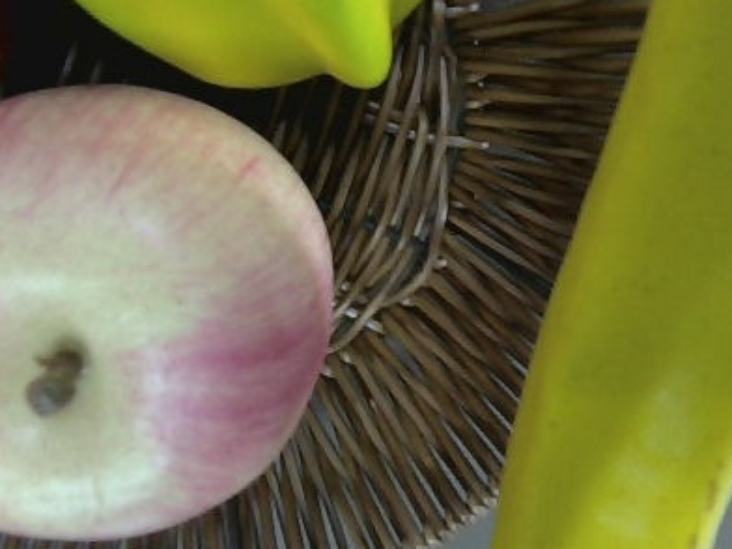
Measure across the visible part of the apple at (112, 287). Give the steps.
Actual span ≈ 7.6 cm
Endpoints: (112, 86), (112, 538)
Span in pixels = 538 − 86 = 452 px
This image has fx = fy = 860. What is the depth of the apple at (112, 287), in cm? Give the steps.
Depth = focal length × actual span ÷ span in pixels = 860 × 7.6 ÷ 452 = 14.5 cm
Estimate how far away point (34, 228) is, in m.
0.127
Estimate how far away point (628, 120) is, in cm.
10.8
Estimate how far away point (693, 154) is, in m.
0.102
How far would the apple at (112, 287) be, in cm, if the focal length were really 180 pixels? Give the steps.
Depth = focal length × actual span ÷ span in pixels = 180 × 7.6 ÷ 452 = 3.0 cm
